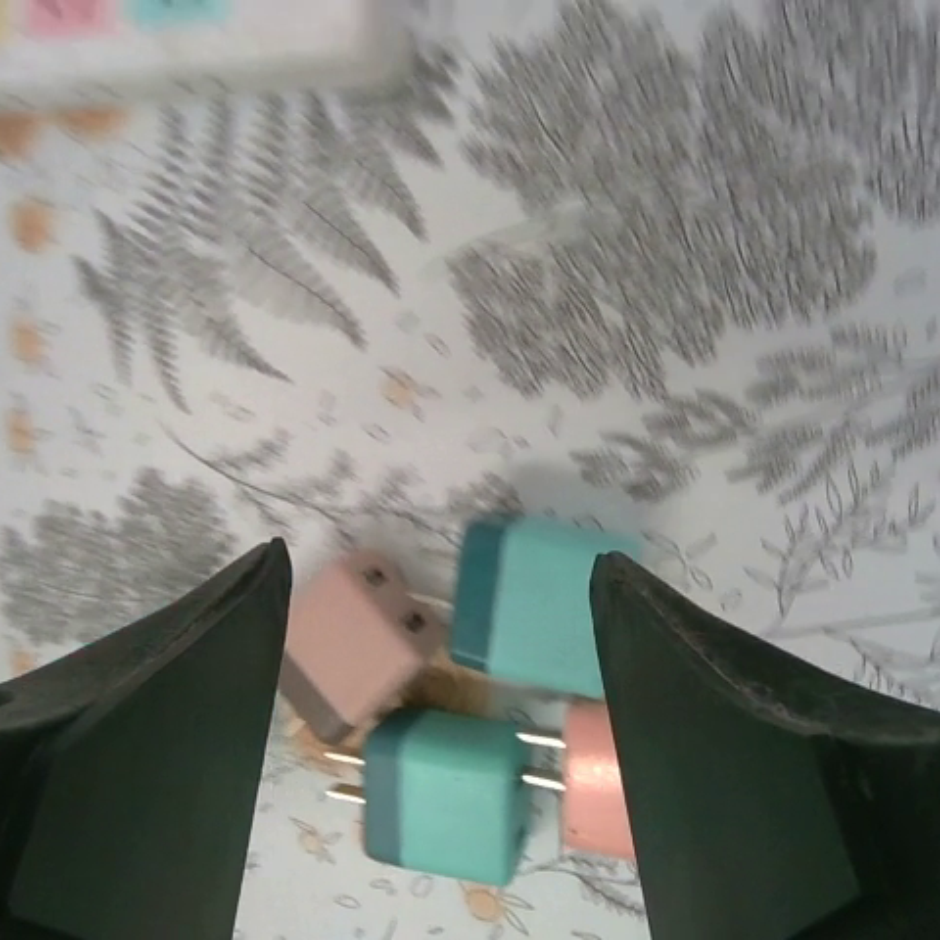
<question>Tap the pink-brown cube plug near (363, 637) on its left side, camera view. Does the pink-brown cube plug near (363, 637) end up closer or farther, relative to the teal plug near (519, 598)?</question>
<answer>closer</answer>
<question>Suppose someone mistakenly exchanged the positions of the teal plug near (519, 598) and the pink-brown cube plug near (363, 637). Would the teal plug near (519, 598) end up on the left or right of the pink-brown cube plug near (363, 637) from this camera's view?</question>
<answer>left</answer>
